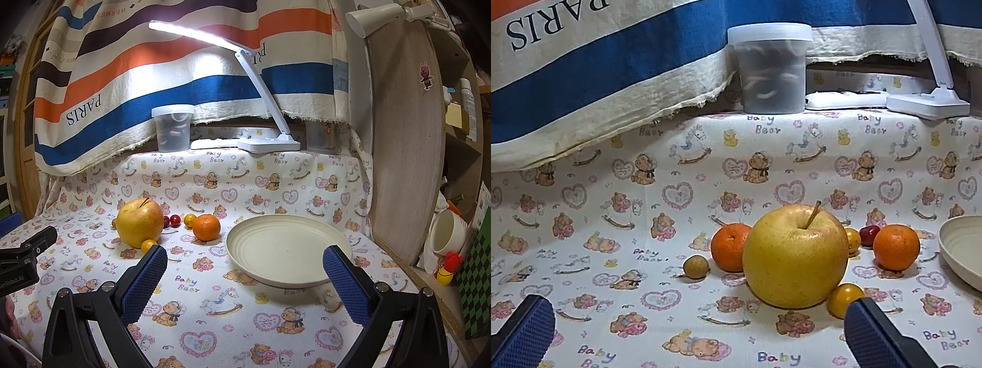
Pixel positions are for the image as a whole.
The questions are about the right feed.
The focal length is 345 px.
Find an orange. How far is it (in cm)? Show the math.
Pixel: (730, 246)
Opposite edges: (723, 270), (732, 223)
Size in the image = √((732 - 723)² + (270 - 223)²) = 48 px
True size ≈ 4.8 cm
Distance from the camera = focal length × true size / size in the image = 345 × 4.8 / 48 = 34.5 cm
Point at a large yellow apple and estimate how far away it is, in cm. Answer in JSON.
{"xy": [797, 259], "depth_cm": 24.7}
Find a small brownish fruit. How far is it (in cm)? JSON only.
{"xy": [697, 266], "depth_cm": 32.5}
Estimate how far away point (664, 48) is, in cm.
33.9
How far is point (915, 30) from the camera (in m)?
0.366
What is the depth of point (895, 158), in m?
0.371
